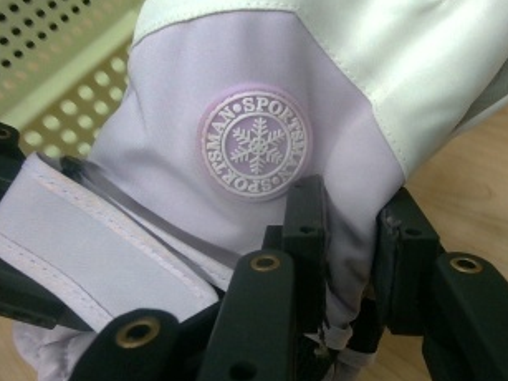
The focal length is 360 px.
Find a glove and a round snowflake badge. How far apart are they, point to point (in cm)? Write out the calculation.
Glove: pixel (290, 86), depth ~ 8.8 cm
Round snowflake badge: pixel (254, 130), depth ~ 9.1 cm
Gap across the image ~ 1.4 cm
Depth gap = 9.1 - 8.8 = 0.3 cm
Distance = sqrt(gap across the image**2 + depth gap**2) = sqrt(1.4**2 + 0.3**2) = 1.4 cm
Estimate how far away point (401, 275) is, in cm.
7.8
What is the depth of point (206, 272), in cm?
9.2
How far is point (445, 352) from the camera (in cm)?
7.0
